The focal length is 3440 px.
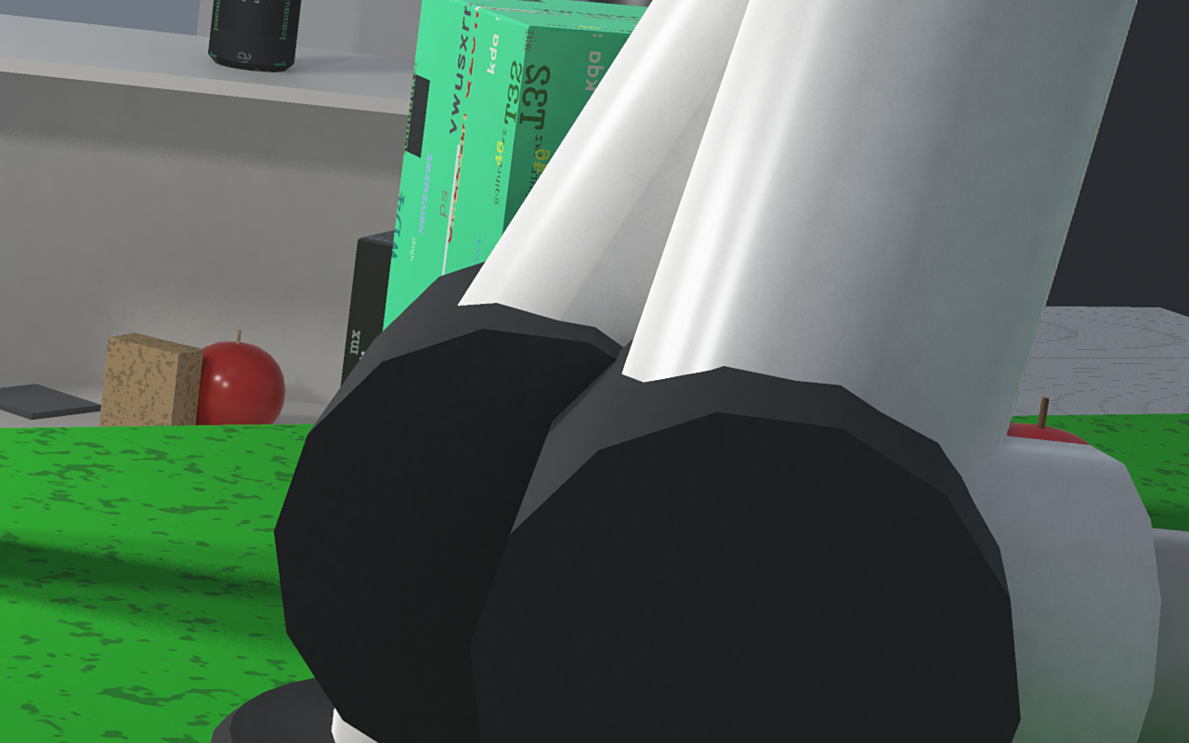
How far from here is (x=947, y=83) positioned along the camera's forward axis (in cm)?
67.6

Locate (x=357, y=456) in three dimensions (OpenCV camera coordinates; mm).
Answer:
(-50, 18, 726)

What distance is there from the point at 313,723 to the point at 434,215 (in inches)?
5.86

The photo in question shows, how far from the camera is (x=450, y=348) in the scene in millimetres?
720

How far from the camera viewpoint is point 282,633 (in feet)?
3.245

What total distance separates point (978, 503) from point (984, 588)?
4.4cm

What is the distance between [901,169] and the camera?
26.34 inches

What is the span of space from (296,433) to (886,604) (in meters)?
0.638

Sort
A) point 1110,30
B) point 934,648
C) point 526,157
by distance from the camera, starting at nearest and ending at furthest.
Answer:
point 934,648
point 1110,30
point 526,157

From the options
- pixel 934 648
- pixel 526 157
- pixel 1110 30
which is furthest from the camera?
pixel 526 157

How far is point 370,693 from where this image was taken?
0.736 meters

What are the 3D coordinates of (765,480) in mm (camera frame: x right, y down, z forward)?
(31, 20, 619)

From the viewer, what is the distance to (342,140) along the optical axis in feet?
8.964

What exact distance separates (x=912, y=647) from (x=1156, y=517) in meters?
0.680

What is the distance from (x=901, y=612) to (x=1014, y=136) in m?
0.110

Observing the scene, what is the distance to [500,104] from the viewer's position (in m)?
0.845

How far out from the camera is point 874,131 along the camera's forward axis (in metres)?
0.671

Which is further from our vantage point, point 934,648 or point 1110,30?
point 1110,30

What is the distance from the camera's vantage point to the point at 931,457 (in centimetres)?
64.2

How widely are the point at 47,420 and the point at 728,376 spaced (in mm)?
2000

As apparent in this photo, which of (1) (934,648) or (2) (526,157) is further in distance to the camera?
(2) (526,157)

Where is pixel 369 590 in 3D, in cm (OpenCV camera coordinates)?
(-4.8, 4.6, 73.1)
